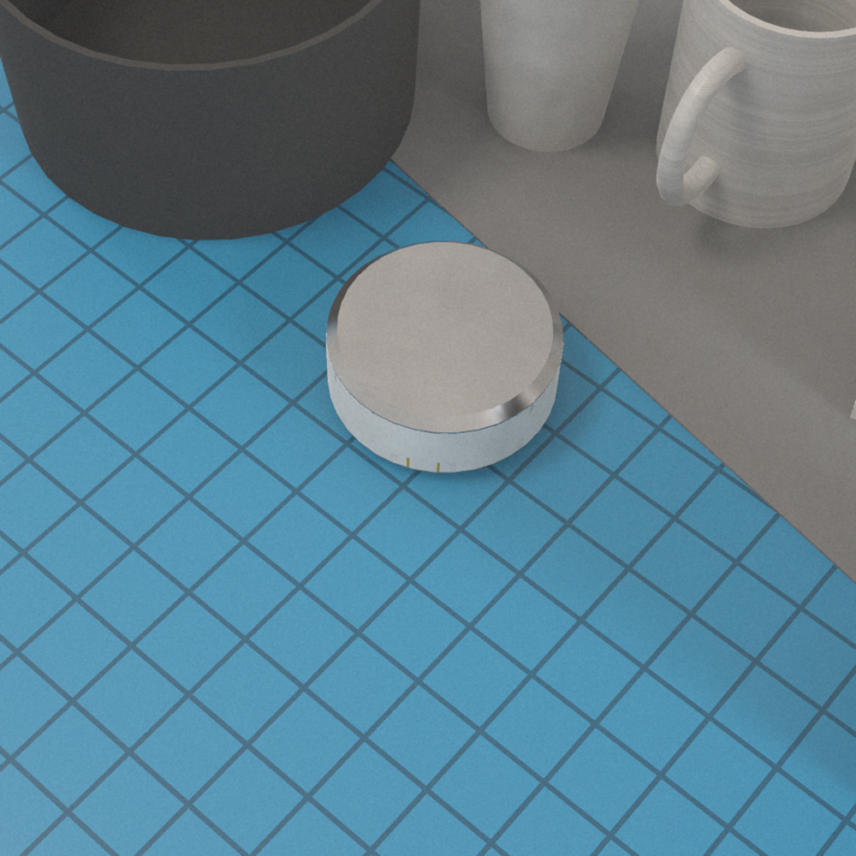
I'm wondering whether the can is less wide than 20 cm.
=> yes
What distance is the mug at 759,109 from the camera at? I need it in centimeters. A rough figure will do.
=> 63 cm
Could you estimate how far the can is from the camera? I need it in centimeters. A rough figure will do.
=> 61 cm
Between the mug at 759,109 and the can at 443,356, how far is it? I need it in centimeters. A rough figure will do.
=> 15 cm
